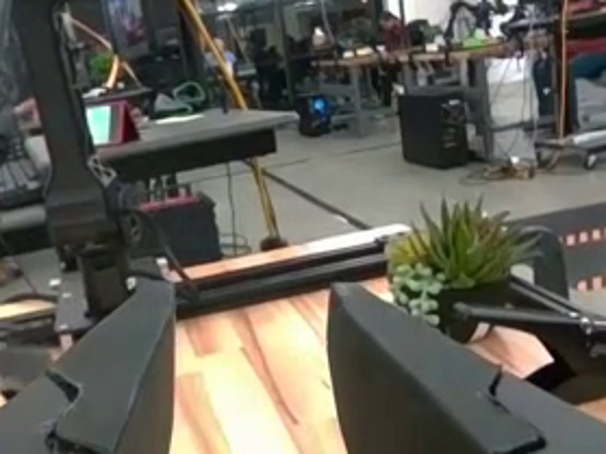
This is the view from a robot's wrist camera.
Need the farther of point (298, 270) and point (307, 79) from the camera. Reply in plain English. Point (307, 79).
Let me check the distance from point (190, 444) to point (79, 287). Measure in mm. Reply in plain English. Just about 353 mm.
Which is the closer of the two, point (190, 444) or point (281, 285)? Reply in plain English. The closer one is point (190, 444).
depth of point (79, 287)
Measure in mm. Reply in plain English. Its depth is about 814 mm.
